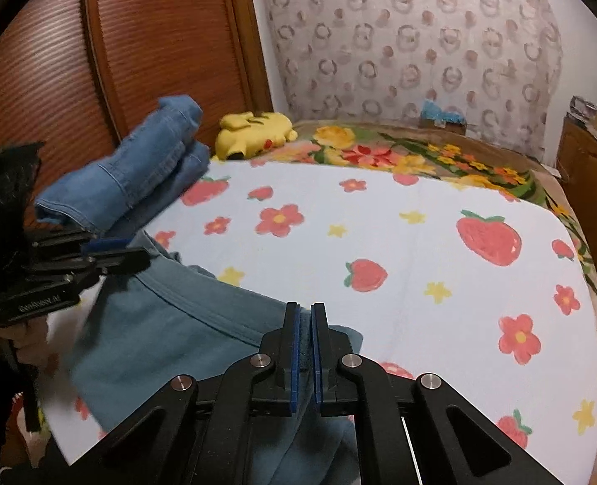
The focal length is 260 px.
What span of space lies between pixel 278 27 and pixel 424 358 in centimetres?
234.1

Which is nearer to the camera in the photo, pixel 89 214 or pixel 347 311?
pixel 347 311

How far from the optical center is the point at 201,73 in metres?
0.861

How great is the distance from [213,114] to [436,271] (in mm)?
1106

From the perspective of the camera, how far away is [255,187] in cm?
34.1

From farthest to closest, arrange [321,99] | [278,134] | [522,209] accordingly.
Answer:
[321,99] → [278,134] → [522,209]

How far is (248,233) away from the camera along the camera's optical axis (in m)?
0.269

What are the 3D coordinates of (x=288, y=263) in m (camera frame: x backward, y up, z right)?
(-0.228, -0.019, -0.009)

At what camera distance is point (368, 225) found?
0.819ft

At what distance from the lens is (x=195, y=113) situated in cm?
34.7

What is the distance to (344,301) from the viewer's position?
0.190 meters

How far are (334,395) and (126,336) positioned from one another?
0.172 metres

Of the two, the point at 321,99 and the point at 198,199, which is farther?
the point at 321,99

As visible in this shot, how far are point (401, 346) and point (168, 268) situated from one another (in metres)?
0.181

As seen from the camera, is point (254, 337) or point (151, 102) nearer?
point (254, 337)

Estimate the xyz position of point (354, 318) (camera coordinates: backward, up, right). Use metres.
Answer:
(-0.178, -0.054, 0.040)

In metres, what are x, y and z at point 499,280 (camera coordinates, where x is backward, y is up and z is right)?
(-0.171, -0.031, 0.171)

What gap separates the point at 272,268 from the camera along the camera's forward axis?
0.226m

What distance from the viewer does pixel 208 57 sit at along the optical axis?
0.855 meters

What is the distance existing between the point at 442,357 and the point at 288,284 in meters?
0.131

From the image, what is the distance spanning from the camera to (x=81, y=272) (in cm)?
12.0

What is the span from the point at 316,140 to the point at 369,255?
103.4cm

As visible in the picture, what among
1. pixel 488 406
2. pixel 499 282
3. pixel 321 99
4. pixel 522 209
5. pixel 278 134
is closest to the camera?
pixel 488 406
